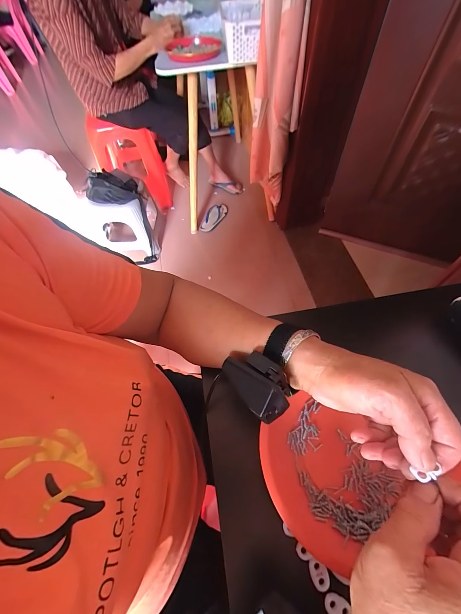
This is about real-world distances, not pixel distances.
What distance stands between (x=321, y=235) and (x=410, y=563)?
1.496 metres

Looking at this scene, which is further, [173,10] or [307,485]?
[173,10]

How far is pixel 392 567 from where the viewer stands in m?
0.158

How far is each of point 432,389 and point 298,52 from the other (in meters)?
1.112

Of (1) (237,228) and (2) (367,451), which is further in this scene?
(1) (237,228)

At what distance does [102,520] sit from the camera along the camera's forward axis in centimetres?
19.2

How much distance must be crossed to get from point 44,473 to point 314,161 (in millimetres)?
1415

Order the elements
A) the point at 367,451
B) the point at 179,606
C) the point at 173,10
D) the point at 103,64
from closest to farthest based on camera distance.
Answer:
1. the point at 367,451
2. the point at 179,606
3. the point at 103,64
4. the point at 173,10

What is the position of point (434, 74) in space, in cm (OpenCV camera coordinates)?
(61.7, -70.4, 80.1)

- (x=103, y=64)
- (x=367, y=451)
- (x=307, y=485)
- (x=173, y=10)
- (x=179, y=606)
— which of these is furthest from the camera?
(x=173, y=10)

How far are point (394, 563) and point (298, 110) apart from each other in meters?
1.269

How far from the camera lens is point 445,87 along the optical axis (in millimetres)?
825

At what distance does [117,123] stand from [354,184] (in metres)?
1.151

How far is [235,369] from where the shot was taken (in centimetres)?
25.2

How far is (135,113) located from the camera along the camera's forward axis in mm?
1184

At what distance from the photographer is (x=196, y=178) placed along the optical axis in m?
1.306

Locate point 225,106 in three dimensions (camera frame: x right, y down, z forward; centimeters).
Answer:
(-4.3, -157.3, 207.9)

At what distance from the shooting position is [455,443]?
18.3cm

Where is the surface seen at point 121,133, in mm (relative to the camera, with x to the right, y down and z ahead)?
(-511, -817, 1246)

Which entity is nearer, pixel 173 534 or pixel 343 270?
pixel 173 534

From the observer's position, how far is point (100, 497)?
0.194 m

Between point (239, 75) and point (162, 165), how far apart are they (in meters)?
0.796

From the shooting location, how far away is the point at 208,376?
0.325 metres
